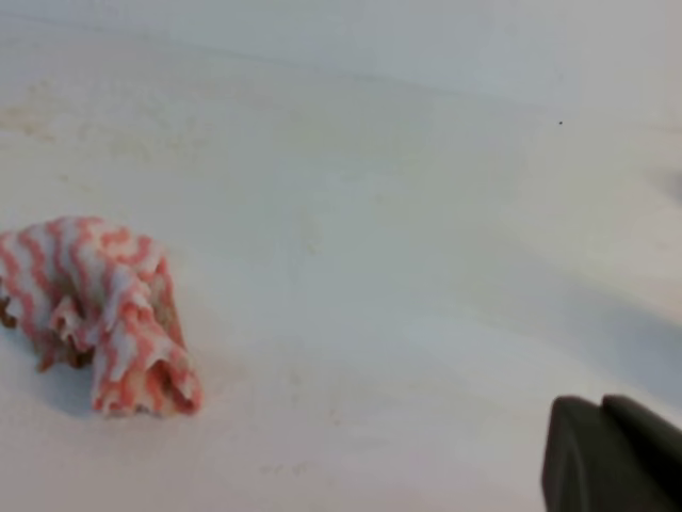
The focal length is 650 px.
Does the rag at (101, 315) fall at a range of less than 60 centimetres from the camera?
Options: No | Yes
Yes
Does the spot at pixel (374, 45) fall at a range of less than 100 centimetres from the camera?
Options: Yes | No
Yes
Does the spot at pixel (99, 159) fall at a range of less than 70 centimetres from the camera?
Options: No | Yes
Yes
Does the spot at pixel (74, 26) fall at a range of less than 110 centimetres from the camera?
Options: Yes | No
Yes
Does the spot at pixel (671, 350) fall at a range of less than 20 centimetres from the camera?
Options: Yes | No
No
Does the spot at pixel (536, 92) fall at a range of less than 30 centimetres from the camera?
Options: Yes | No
No
